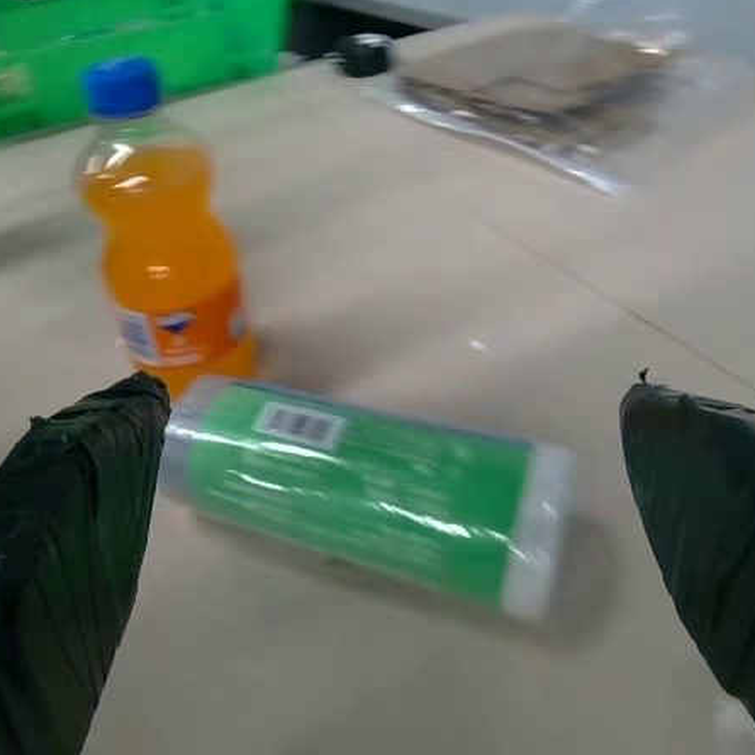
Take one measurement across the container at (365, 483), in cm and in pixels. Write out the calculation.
Actual span ≈ 5.1 cm
Endpoints: (349, 561), (380, 415)
Span in the image = √((380 − 349)² + (561 − 415)²) = 149 px
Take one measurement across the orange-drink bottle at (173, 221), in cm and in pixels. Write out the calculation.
Actual span ≈ 4.3 cm
Endpoints: (107, 240), (210, 211)
Span in the image = √((210 − 107)² + (240 − 211)²) = 107 px
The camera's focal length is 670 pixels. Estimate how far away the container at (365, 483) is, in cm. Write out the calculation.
Depth = focal length × actual span ÷ span in the image = 670 × 5.1 ÷ 149 = 22.9 cm
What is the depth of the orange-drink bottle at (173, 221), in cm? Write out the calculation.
Depth = focal length × actual span ÷ span in the image = 670 × 4.3 ÷ 107 = 26.9 cm
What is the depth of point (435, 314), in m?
0.353
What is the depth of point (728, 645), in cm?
7.4
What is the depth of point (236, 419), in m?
0.243
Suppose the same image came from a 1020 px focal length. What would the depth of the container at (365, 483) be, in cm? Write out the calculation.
Depth = focal length × actual span ÷ span in the image = 1020 × 5.1 ÷ 149 = 34.9 cm
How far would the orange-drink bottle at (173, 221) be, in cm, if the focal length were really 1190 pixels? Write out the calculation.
Depth = focal length × actual span ÷ span in the image = 1190 × 4.3 ÷ 107 = 47.8 cm
